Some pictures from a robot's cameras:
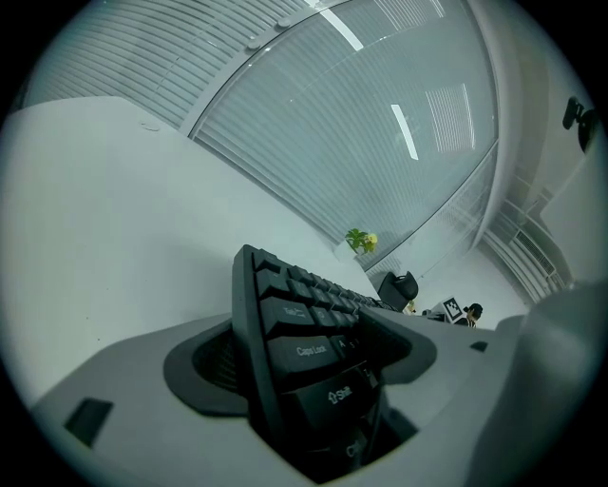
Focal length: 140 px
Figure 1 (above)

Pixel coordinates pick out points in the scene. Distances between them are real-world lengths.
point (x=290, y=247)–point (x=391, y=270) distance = 1033 mm
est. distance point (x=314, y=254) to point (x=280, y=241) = 131 mm
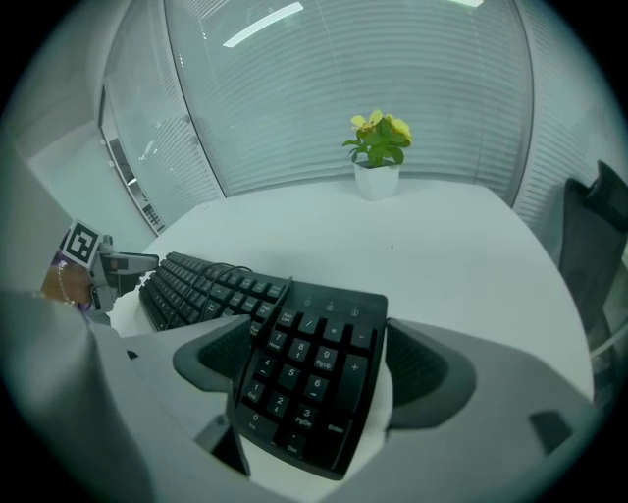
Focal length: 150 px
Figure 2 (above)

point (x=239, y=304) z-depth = 113 mm
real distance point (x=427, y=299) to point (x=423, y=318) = 21 mm
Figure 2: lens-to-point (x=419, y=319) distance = 106 mm
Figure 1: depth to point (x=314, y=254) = 410 mm
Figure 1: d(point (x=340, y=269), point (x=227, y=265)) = 395 mm
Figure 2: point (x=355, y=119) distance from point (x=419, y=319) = 279 mm
